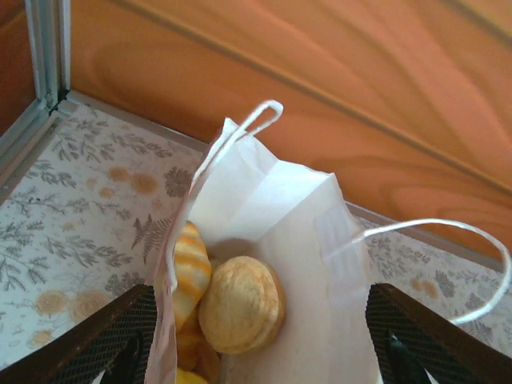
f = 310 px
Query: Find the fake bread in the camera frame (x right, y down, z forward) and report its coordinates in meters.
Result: -0.015, 0.107, 0.294
